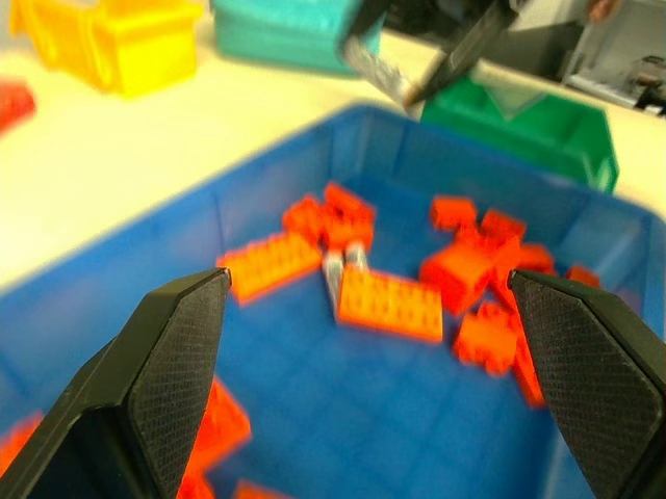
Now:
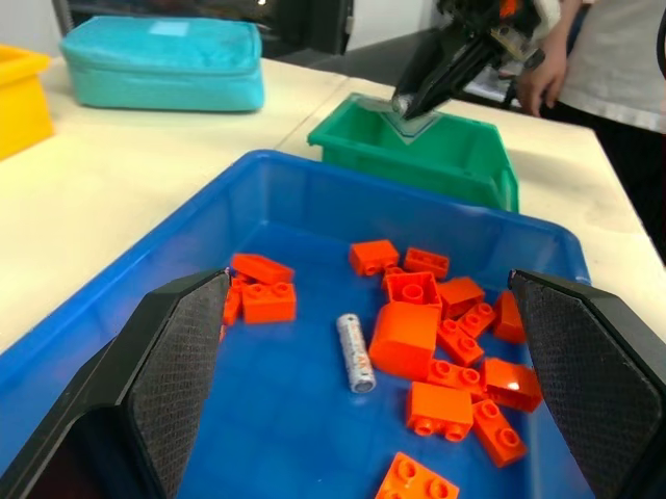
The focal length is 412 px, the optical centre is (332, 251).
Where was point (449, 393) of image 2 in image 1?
[494, 331]
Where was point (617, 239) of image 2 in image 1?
out of view
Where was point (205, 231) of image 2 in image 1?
[307, 161]
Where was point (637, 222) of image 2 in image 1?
out of view
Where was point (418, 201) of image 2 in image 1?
[506, 166]
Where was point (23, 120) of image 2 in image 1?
[174, 60]
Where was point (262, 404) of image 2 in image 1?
[330, 308]
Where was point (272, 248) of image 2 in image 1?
[361, 192]
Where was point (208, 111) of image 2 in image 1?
[325, 72]
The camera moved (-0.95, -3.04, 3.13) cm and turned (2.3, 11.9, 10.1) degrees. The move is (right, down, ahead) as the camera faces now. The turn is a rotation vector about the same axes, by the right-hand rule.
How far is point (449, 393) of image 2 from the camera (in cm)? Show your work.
Same point in image 1: (494, 331)
Lens distortion: small
Corrected for the turn = (494, 331) rotated by (-2.3, -11.9, -10.1) degrees = (415, 322)
Shift in y = 322 − 393 = -71 px
Pixels from centre = 322 − 251 = 71 px
Depth = (focal length × move down − pixels from centre × move ahead) / shift = (412 × (-3.04) − 71 × 3.13) / (-71) = (-1252.48 − 222.23) / (-71) = -1474.71 / (-71) = 20.8 cm
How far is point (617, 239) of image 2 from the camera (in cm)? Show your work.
Same point in image 1: out of view, so can't triangulate
Depth ≈ 39.7 cm
